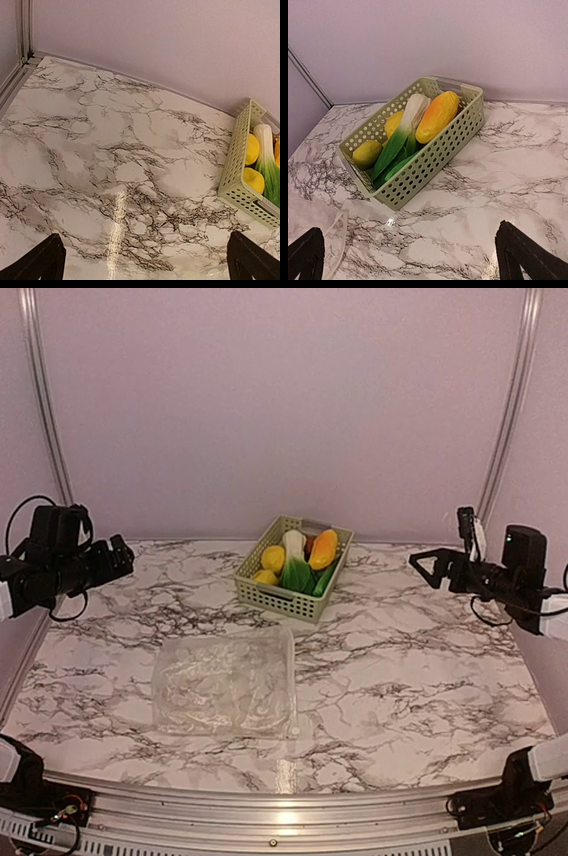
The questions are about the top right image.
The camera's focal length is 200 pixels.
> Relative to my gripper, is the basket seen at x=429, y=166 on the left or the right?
Confirmed: right.
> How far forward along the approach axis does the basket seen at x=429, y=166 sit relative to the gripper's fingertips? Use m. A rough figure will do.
0.24 m or so.
